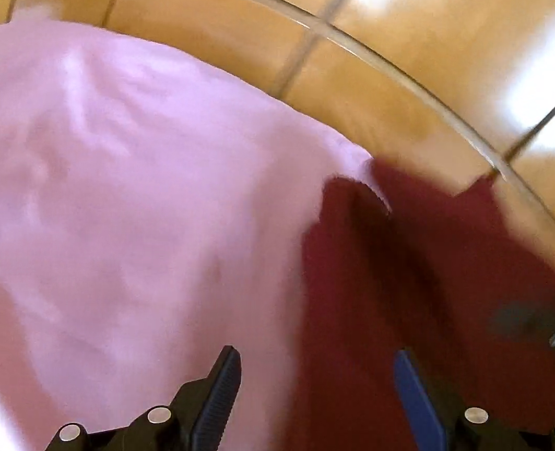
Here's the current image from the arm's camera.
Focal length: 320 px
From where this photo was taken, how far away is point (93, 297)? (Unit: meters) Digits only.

0.145

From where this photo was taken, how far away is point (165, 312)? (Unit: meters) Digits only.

0.158

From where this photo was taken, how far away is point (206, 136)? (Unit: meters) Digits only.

0.294

